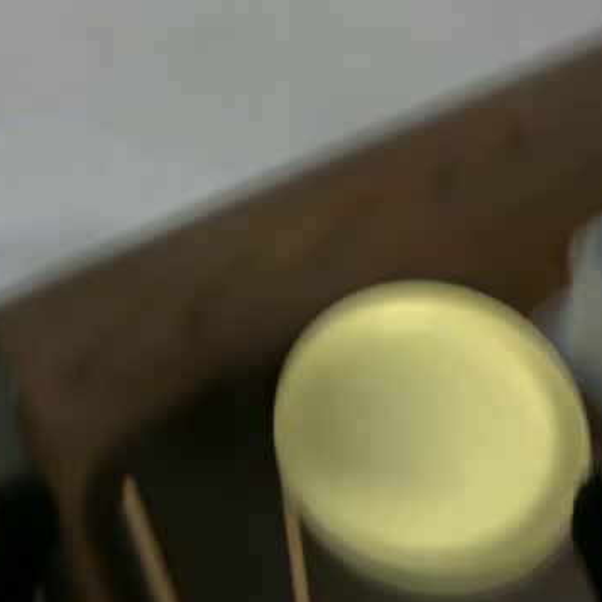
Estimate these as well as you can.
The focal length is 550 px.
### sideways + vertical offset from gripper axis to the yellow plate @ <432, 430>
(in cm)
Go 7.8 cm right and 14.9 cm down.

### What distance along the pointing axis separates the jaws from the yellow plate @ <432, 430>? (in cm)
That'd be 20.3 cm.

